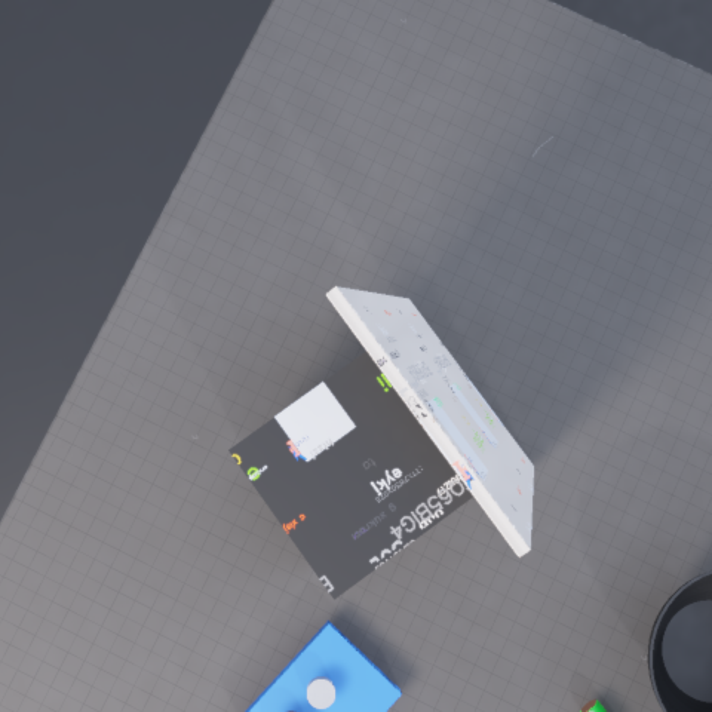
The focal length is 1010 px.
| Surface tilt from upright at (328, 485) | 90 degrees |
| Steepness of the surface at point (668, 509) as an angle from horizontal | 0 degrees |
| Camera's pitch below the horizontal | 82 degrees |
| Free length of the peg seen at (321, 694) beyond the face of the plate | 0.011 metres |
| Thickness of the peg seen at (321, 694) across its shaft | 0.018 metres |
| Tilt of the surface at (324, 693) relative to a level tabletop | 1 degree |
